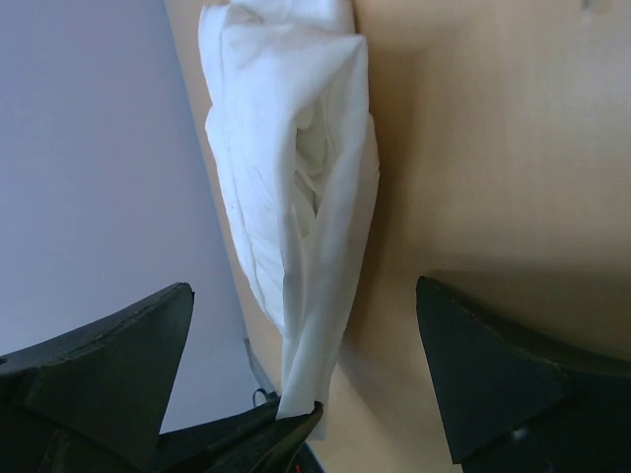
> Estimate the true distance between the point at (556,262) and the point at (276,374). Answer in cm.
about 47.7 centimeters
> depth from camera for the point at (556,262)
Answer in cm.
about 9.2 centimeters
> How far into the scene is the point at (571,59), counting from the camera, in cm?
about 7.7 centimeters
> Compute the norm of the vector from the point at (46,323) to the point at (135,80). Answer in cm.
about 43.9 centimeters
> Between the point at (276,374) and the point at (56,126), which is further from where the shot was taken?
the point at (56,126)
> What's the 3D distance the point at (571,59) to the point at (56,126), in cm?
about 73.5 centimeters
